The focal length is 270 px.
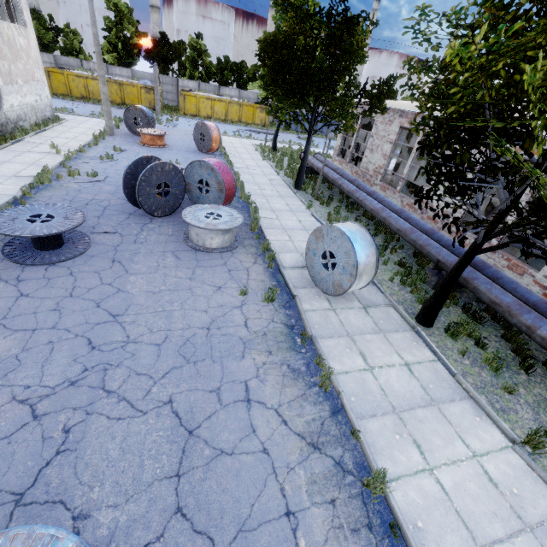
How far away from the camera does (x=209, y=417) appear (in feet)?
15.6

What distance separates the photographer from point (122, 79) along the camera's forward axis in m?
32.8

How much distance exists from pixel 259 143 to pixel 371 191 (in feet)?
56.7

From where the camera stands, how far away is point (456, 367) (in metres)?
6.71

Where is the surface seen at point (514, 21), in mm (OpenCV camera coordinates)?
(3617, -3771, 4098)

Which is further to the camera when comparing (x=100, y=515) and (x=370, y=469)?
(x=370, y=469)

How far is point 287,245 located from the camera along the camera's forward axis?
10477 mm

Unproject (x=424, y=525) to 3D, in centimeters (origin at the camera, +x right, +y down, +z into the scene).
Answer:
(221, 368, 400)

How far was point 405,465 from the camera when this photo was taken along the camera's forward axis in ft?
15.2

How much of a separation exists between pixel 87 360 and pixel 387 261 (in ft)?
31.5

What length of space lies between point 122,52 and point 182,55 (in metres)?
8.67

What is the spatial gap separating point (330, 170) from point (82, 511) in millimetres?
17168

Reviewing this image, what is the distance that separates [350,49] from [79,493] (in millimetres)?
17295

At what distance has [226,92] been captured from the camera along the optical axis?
4066 centimetres

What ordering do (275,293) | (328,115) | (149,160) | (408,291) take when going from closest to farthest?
(275,293) < (408,291) < (149,160) < (328,115)

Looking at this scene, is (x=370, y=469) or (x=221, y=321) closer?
(x=370, y=469)

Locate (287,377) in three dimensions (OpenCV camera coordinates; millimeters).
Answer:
(293, 2157, 5680)

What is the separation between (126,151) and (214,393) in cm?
1781

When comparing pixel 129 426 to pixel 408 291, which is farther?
pixel 408 291

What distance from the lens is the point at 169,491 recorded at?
12.6 ft

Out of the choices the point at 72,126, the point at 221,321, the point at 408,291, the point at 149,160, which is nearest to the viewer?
the point at 221,321

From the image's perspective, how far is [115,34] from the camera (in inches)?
1390

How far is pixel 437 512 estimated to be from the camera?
13.6 ft
